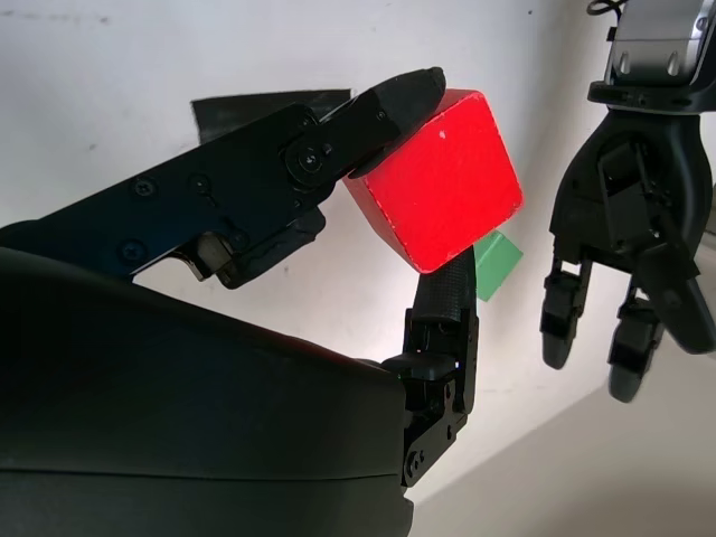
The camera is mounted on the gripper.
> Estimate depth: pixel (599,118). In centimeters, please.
Around 38.5 cm
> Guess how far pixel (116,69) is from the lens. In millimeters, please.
Around 178 mm
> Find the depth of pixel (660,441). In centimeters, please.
Around 96.9 cm
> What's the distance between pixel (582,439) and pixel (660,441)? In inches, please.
Around 6.4 in
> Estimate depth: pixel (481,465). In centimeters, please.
Around 74.5 cm
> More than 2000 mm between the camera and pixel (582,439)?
Nope
